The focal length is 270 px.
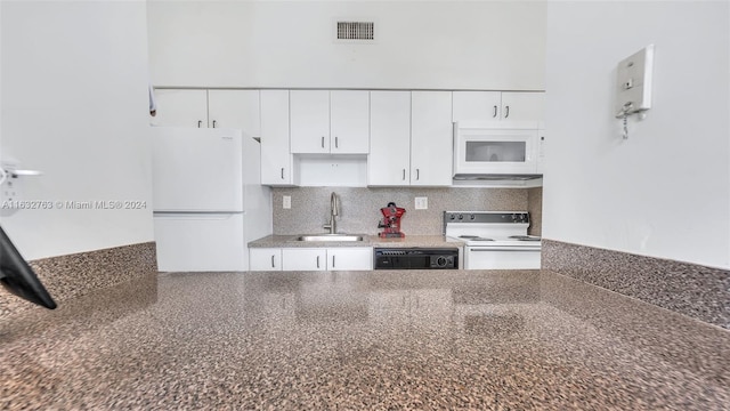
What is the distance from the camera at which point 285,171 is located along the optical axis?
223cm

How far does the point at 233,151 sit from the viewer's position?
6.00 feet

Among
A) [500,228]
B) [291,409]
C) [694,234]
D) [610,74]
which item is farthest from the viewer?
[500,228]

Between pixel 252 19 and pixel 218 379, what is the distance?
2.62 m

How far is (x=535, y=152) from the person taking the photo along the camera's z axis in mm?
2133

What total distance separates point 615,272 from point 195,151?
2.12m

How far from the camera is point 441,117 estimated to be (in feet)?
7.29

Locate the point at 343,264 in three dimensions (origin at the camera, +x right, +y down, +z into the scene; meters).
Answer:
(-0.16, 0.44, 2.02)

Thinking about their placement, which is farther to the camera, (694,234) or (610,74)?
(610,74)

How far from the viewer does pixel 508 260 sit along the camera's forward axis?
2012 millimetres

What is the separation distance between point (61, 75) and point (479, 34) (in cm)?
254

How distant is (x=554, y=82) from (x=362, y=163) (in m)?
1.75

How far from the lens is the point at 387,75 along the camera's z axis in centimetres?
223

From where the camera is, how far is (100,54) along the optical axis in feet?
2.29

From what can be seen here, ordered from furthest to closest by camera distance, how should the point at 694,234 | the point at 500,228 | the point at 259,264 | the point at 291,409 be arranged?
1. the point at 500,228
2. the point at 259,264
3. the point at 694,234
4. the point at 291,409

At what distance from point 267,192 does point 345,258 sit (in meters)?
0.99

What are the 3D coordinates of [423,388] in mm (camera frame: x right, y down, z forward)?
(68, 211, 314)

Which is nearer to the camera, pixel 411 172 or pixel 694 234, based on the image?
pixel 694 234

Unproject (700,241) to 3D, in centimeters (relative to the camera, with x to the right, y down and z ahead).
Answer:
(63, 7, 51)

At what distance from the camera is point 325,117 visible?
220cm

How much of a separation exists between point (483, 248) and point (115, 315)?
2010 mm

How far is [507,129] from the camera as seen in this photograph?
212cm
